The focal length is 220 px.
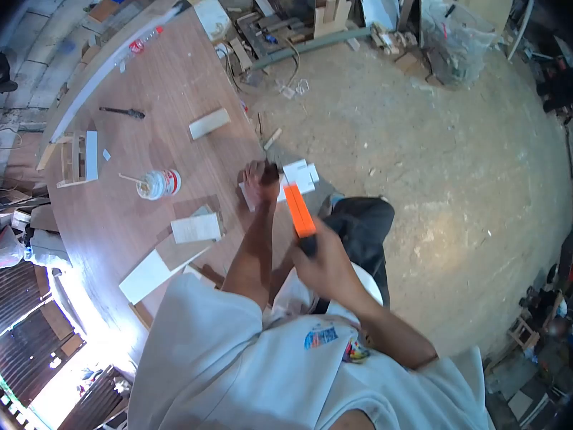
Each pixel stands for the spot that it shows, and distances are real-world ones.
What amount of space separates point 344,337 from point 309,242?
0.138 m

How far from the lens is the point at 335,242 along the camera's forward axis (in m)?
0.265

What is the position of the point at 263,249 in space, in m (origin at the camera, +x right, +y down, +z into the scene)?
(-0.043, 0.063, 0.406)

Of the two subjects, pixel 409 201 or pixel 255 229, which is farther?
pixel 409 201

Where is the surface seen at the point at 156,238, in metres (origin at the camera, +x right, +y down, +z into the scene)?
(-0.452, 0.079, 0.667)

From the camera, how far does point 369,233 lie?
50.7cm

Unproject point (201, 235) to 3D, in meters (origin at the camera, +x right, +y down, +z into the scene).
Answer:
(-0.234, 0.057, 0.576)

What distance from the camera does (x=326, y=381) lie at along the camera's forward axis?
174 mm

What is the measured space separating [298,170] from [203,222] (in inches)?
11.37

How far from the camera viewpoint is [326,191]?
4.425 ft

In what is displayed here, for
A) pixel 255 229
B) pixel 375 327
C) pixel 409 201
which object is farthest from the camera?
pixel 409 201

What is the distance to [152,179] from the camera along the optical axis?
0.488 meters

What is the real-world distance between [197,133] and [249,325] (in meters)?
0.535

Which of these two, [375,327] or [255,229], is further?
[255,229]

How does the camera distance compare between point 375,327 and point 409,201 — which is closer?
point 375,327

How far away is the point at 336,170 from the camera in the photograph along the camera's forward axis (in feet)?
4.378

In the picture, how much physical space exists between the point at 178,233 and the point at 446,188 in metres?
1.622

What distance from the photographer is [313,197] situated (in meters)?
1.340

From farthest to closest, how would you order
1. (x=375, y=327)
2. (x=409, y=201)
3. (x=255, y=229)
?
(x=409, y=201) > (x=255, y=229) > (x=375, y=327)

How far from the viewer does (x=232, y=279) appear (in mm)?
313

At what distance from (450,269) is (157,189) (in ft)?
6.385

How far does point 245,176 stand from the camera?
561mm

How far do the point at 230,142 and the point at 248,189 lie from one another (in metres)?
0.149
